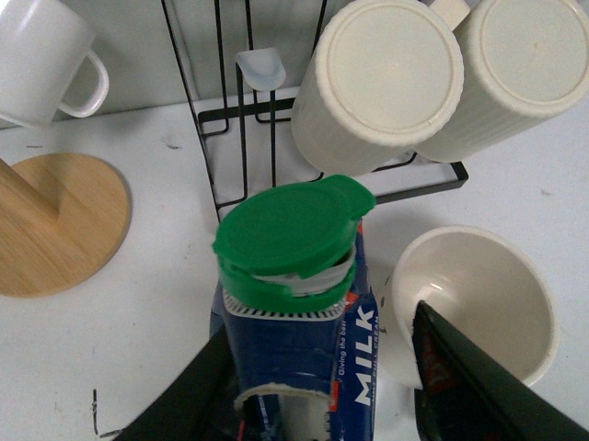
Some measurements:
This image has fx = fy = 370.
jaw alignment to the small white mug at <41, 55>: left by 140 millimeters, up by 52 millimeters
the green cap at <289, 230> horizontal offset from tool tip: left by 10 millimeters
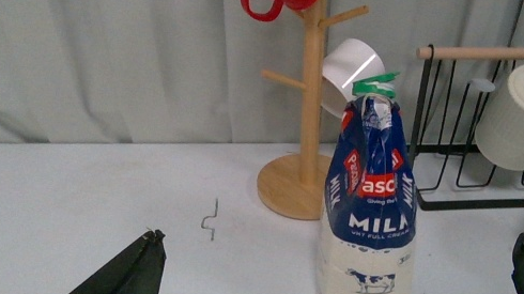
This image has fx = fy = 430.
the milk horizontal offset from tool tip: right by 44 millimeters
